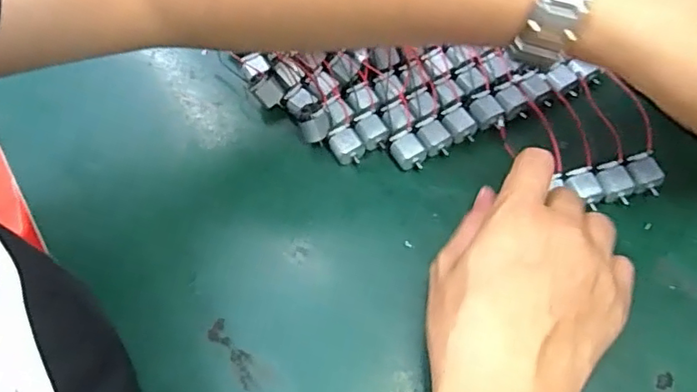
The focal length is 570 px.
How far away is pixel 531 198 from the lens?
0.911ft

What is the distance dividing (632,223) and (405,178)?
0.140 m

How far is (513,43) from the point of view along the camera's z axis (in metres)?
0.263

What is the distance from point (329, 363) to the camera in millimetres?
315

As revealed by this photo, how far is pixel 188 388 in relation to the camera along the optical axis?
0.311 m

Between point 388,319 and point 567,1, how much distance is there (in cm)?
18.9

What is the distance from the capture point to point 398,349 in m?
0.314

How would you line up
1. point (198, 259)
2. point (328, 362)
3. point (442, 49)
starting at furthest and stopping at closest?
1. point (442, 49)
2. point (198, 259)
3. point (328, 362)

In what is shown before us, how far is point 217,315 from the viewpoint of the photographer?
1.083ft

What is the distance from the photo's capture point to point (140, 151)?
41.1cm

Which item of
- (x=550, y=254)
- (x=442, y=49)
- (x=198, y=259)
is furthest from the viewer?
(x=442, y=49)

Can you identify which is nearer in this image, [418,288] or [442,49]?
[418,288]

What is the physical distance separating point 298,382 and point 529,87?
24.2 cm

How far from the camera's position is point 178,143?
0.411 m

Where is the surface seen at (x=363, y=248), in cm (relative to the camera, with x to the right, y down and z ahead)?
(1.0, 3.2, 35.0)

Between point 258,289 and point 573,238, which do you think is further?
point 258,289

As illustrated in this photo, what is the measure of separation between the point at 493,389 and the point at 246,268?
0.562 feet

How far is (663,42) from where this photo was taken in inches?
9.41

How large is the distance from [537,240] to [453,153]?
12.6cm

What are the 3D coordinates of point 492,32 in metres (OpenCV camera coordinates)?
(0.066, -0.075, 0.260)

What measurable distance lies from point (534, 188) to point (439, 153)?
0.100 metres

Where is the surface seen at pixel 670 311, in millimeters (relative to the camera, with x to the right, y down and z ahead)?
(183, 66, 321)
